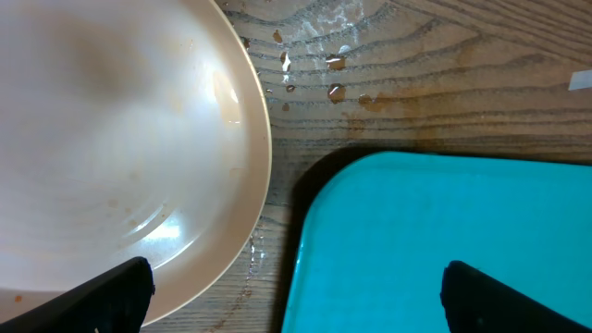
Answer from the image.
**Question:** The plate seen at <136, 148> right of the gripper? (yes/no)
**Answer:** no

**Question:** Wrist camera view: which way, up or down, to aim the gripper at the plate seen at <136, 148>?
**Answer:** Up.

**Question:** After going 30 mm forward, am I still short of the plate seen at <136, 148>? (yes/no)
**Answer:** yes

